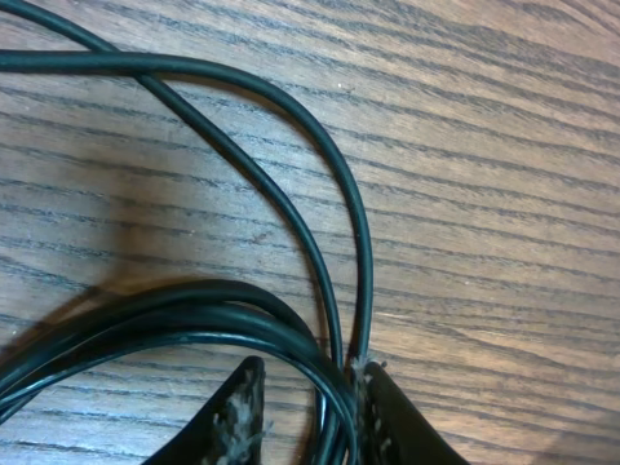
Report the depth value at the spot at (300,322). Give it in cm. No need to be exact. Just the number.
Answer:
12
Along the viewing direction, how far away is the spot at (536,302), in cm? No need to be exact. Just the number.
Answer:
15
what depth is the spot at (505,54) at
Give it in cm. No need to be exact. Just the number.
Answer:
14
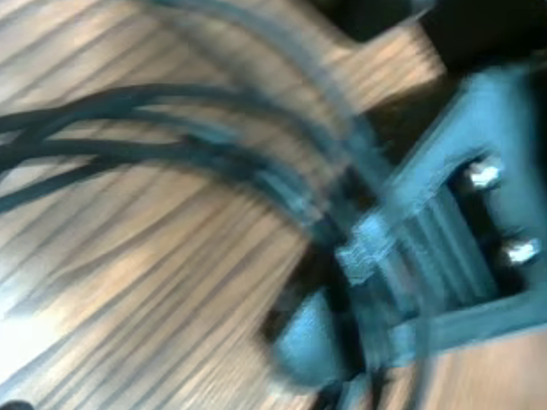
Report the depth value at the spot at (160,39). Give it in cm. No need to be exact. Just the number.
Answer:
20
Along the viewing direction, how far away is the spot at (144,309), in cm? No need to be exact. Just the number.
Answer:
18
what depth is the spot at (471,332) at
Give it in cm. No need to be exact. Just the number.
Answer:
13
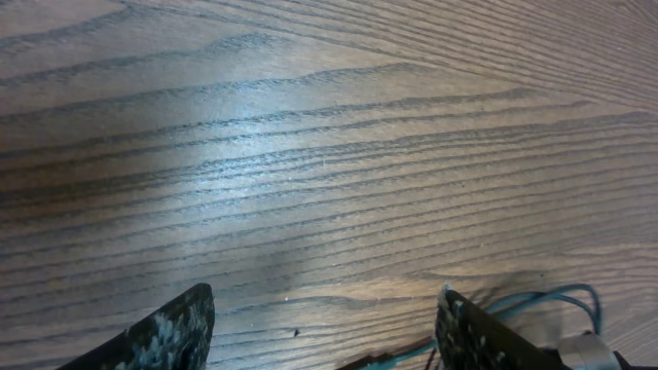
Report the depth value at the spot at (344,285). Give it in cm. No need to be exact. Just the number.
Answer:
18
Along the viewing direction, how far away is the spot at (446,33), in cm? No need to be exact. Just the number.
Answer:
19
what depth is the spot at (284,316) at
Give it in cm. No need to be exact. Just the number.
Answer:
16
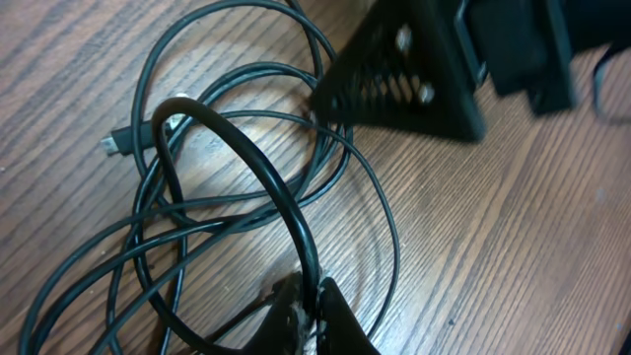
Report the depth value at the spot at (338,121). Give it in cm. No need to be exact. Just the number.
Answer:
17
Along the viewing direction, how far away is the spot at (492,67), in cm? No need to be exact. Just the number.
Answer:
11
what depth is the spot at (123,123) at
Give it in cm. No need to be exact. Just the number.
Answer:
17
